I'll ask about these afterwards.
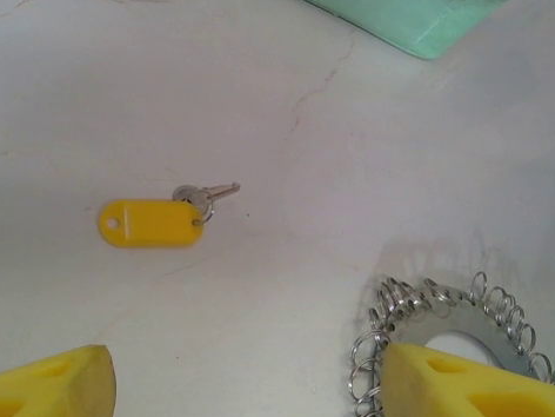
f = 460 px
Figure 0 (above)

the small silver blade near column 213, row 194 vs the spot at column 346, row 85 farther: The spot at column 346, row 85
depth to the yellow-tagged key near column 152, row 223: 21 centimetres
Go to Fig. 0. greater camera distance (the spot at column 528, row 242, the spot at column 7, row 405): The spot at column 528, row 242
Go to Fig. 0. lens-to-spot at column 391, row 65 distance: 37 centimetres
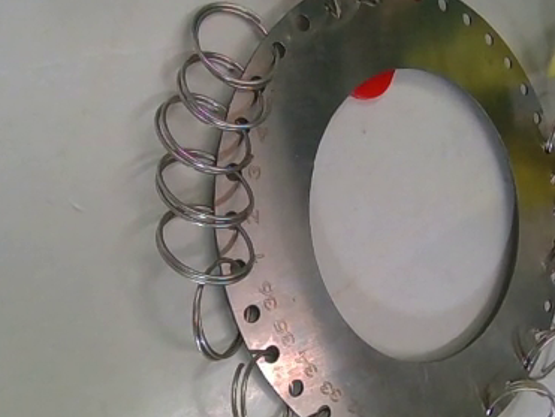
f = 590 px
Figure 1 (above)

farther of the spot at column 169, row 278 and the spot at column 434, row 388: The spot at column 434, row 388
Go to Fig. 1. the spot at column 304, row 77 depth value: 16 centimetres
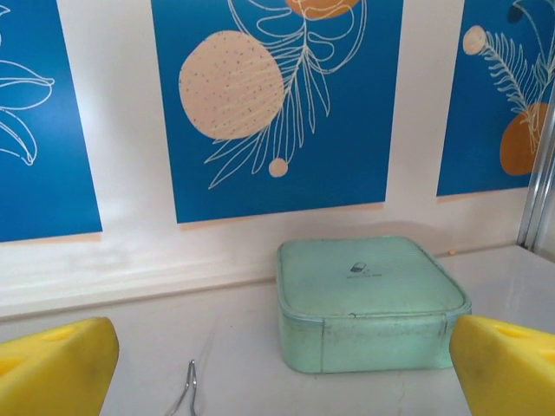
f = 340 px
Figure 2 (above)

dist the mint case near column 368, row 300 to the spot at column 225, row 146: 34 centimetres
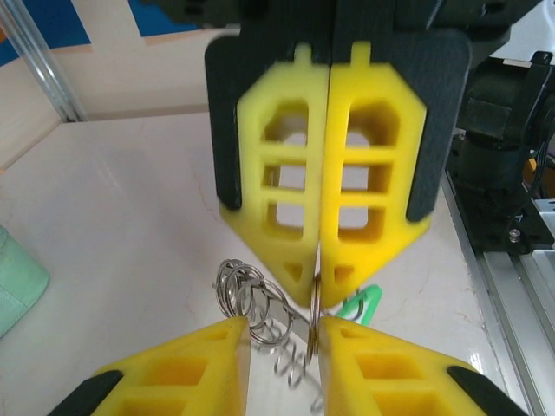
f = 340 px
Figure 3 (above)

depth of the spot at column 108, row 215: 46 centimetres
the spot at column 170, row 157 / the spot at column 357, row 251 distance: 51 centimetres
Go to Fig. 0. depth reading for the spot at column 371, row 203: 30 centimetres
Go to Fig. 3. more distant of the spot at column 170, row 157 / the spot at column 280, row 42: The spot at column 170, row 157
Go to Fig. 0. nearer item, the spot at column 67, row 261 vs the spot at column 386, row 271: The spot at column 67, row 261
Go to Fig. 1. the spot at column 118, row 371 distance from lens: 12 centimetres
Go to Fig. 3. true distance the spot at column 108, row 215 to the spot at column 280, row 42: 45 centimetres
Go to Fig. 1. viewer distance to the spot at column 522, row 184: 20 centimetres
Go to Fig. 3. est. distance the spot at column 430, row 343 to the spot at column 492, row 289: 8 centimetres
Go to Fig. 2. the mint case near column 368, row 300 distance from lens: 45 centimetres
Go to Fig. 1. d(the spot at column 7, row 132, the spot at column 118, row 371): 5 centimetres
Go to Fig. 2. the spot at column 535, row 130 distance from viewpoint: 75 centimetres
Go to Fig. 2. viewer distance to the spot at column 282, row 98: 59 centimetres
